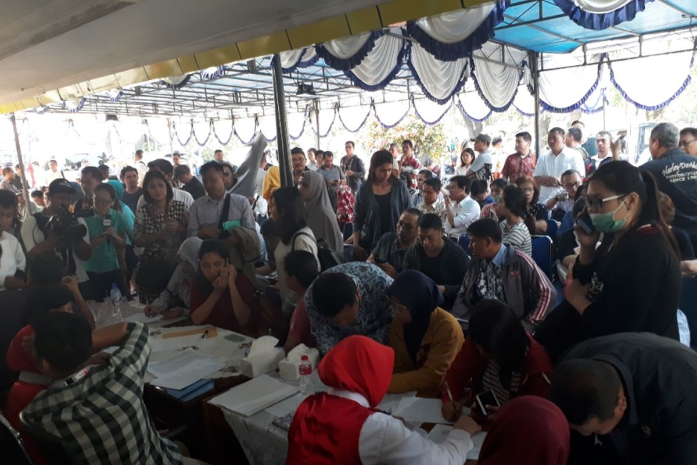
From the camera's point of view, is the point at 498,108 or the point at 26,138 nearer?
the point at 498,108

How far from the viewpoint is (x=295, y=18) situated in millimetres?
3133

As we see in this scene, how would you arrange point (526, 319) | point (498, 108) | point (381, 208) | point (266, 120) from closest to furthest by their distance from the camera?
point (526, 319), point (381, 208), point (498, 108), point (266, 120)

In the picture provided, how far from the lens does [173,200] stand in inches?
174

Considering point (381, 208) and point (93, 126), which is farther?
point (93, 126)

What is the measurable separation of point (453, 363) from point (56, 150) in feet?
74.0

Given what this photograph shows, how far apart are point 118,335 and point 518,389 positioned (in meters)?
1.76

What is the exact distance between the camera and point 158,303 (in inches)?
144

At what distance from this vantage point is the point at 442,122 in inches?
685

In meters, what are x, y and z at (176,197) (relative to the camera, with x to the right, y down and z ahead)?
(-1.69, -0.34, 4.71)

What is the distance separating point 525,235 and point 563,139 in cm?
334

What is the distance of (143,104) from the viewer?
1845 centimetres

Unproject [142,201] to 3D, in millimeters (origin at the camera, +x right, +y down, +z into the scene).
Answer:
(-1926, -284, 4488)

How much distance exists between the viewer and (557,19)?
7.37 meters

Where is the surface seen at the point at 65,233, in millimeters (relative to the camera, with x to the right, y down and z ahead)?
(-2547, 8, 4328)

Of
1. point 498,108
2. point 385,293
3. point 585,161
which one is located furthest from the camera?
point 498,108

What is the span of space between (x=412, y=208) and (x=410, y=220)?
0.15 meters

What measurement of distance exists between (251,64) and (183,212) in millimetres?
6832

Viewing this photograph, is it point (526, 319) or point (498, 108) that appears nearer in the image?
point (526, 319)

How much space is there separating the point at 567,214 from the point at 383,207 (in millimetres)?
1814

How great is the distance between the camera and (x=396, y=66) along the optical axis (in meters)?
6.38

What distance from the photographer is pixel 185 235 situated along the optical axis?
427cm

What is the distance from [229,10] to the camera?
10.1 ft
